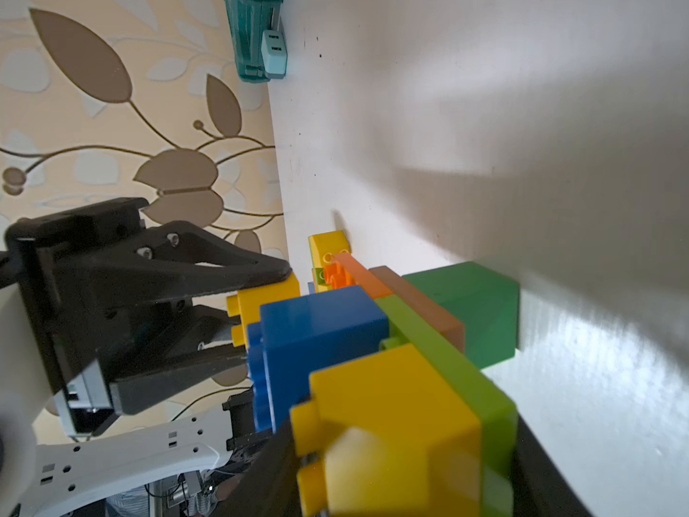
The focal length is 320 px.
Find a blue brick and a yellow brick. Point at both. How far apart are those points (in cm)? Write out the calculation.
Blue brick: pixel (326, 328), depth ~ 9.9 cm
Yellow brick: pixel (389, 428), depth ~ 6.5 cm
Gap in the image plane ~ 2.2 cm
Depth gap = 9.9 - 6.5 = 3.4 cm
Total distance = sqrt(gap in the image plane**2 + depth gap**2) = sqrt(2.2**2 + 3.4**2) = 4.0 cm
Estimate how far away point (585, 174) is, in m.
0.099
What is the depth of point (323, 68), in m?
0.279
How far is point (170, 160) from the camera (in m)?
0.631
